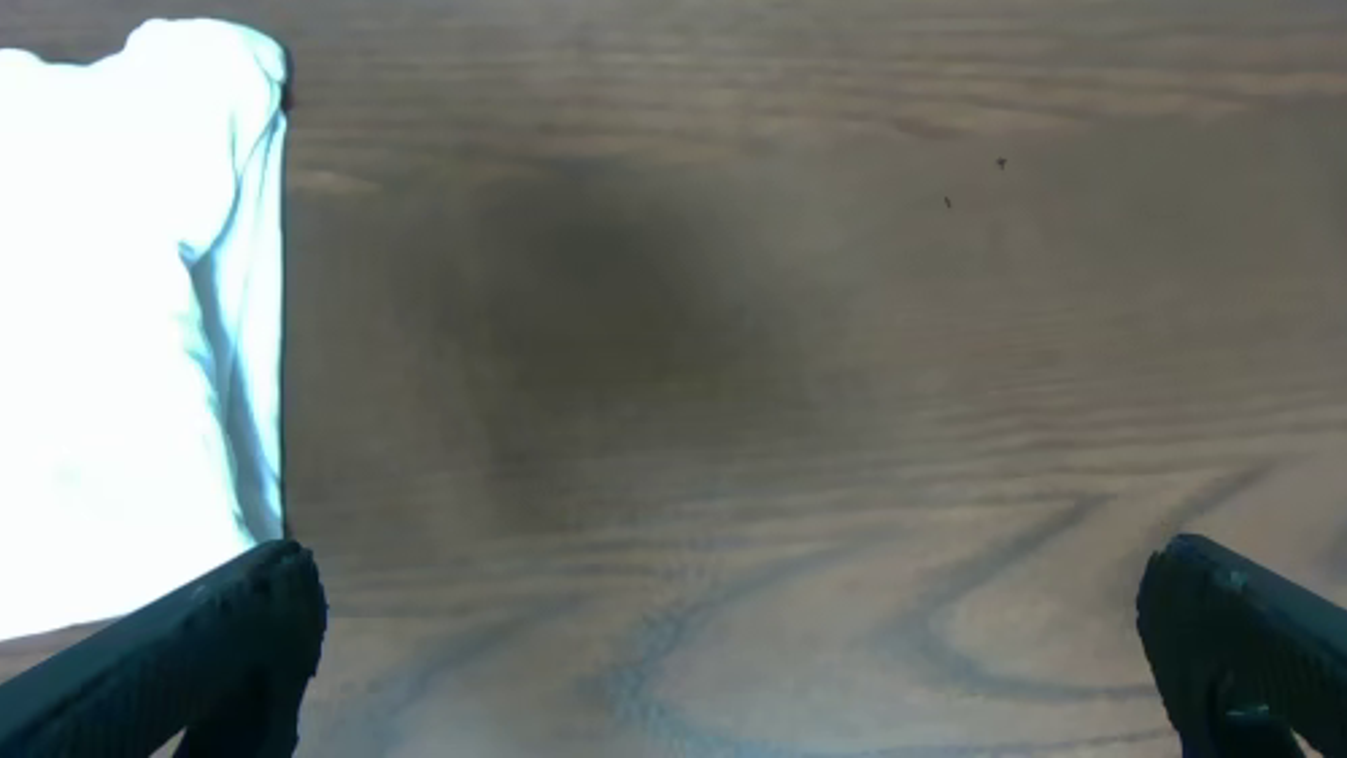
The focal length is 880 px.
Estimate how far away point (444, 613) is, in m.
0.32
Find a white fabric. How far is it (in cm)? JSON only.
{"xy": [76, 268], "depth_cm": 31.3}
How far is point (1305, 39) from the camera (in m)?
0.49
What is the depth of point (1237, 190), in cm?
44.1
